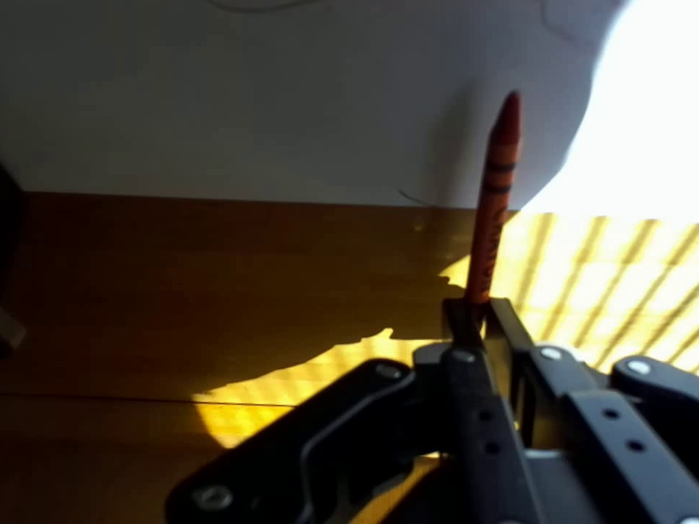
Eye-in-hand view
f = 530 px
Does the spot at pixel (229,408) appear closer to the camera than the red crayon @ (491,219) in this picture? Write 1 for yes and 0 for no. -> 0
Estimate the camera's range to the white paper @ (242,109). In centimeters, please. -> approximately 13.7 cm
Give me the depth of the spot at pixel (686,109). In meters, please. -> approximately 0.123 m
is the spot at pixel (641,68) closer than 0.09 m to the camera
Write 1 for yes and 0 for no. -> 0
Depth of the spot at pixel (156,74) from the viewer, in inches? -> approximately 5.2 in
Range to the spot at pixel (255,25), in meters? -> approximately 0.117 m
